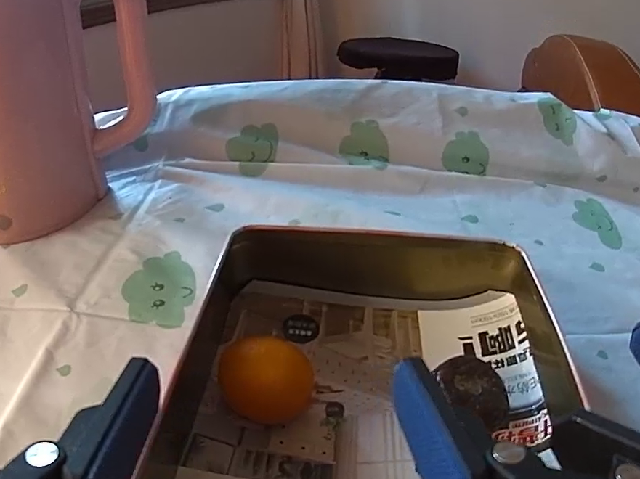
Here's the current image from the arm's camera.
(1) Considering true physical size, which is larger: the pink kettle or the orange near (x=264, y=379)?
1) the pink kettle 2) the orange
Solution: 1
(2) The dark round fruit near (x=468, y=384) doesn't move. Which direction in the frame, up or down, does the metal tin near (x=535, y=294) have to travel to reach it?
1) up 2) down
Solution: 2
(3) Looking at the pink kettle, would the orange near (x=264, y=379) have to come closer to the camera or go farther from it to end up there?
1) closer 2) farther
Solution: 2
